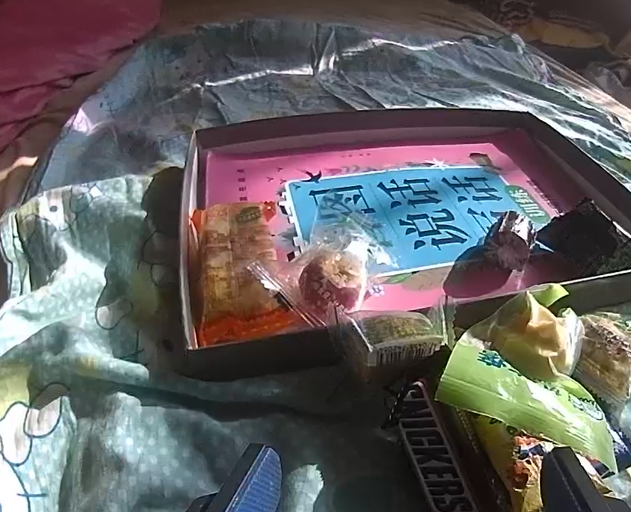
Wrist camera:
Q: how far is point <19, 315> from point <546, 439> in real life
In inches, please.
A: approximately 10.4 inches
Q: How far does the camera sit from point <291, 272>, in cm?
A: approximately 21.8 centimeters
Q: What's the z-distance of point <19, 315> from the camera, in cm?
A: approximately 21.9 centimeters
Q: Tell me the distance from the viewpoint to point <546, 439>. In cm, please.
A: approximately 13.8 centimeters
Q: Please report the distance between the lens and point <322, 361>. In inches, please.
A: approximately 7.6 inches
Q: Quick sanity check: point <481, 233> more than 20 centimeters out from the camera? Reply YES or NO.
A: YES
